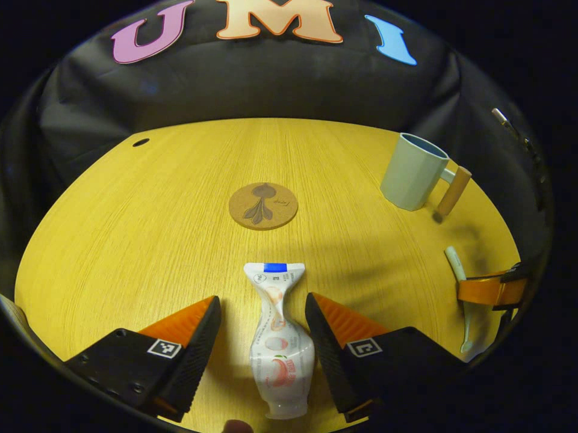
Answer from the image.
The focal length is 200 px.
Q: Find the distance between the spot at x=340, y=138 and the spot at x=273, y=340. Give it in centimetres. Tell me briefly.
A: Around 45.3 cm, point to point.
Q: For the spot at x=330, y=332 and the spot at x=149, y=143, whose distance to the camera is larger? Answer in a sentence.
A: That's the spot at x=149, y=143.
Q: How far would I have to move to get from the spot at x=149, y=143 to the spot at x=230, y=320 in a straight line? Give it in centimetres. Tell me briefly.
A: ~50.6 cm
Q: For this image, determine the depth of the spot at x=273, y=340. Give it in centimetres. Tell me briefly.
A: Roughly 10.1 cm.
